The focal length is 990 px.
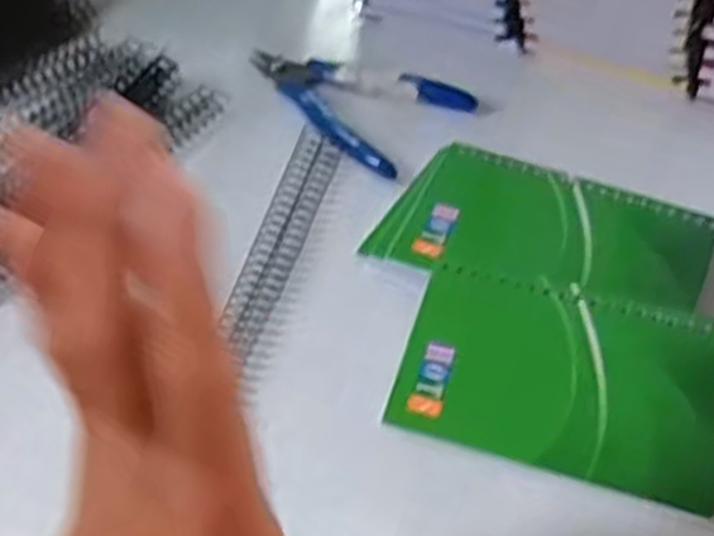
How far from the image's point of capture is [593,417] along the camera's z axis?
38.6 centimetres

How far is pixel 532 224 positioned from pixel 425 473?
126 millimetres

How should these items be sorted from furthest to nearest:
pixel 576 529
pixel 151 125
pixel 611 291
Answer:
pixel 611 291, pixel 576 529, pixel 151 125

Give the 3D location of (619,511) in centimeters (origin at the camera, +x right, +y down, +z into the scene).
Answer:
(9.9, 9.2, 37.3)

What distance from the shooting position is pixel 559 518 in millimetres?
372

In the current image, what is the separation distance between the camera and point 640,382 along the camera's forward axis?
0.388m

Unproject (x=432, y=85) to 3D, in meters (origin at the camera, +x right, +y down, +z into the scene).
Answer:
(0.040, -0.096, 0.518)

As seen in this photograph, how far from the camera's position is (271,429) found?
40.4 centimetres

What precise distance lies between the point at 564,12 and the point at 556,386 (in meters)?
0.308

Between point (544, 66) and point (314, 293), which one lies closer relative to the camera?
point (314, 293)

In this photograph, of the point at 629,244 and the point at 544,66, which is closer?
the point at 629,244

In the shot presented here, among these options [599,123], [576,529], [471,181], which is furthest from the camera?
[599,123]

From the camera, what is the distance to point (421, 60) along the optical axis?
539 mm

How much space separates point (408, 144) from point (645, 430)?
192mm

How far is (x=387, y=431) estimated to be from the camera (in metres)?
0.398

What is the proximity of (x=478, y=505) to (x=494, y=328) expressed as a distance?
0.241 ft

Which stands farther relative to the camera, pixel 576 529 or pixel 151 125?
pixel 576 529

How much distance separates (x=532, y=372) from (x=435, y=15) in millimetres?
243

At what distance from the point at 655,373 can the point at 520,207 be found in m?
0.102

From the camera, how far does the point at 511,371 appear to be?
1.309 ft

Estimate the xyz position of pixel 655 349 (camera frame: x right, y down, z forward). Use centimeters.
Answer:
(11.9, 3.2, 39.3)

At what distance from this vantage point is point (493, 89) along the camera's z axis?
20.57 inches

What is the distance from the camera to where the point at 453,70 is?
531mm
